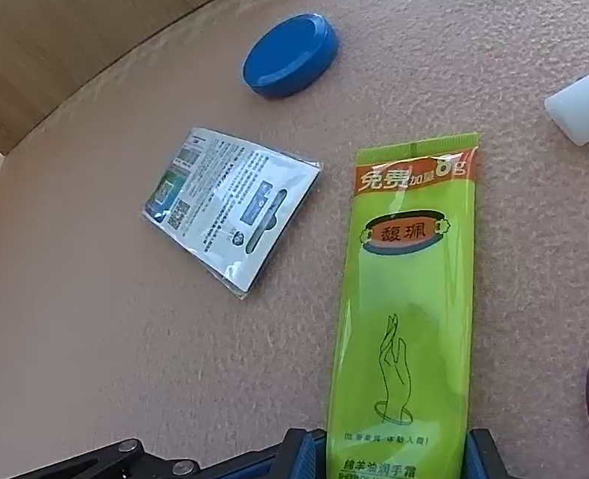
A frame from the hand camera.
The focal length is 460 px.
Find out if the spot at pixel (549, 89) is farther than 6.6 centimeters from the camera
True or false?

True

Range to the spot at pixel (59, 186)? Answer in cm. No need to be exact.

37 centimeters

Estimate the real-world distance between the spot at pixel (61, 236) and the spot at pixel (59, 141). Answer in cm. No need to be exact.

15 centimeters

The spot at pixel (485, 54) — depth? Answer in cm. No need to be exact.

16 centimeters

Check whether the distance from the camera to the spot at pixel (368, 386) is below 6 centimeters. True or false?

False

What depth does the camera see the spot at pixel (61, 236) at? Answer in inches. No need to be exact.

13 inches

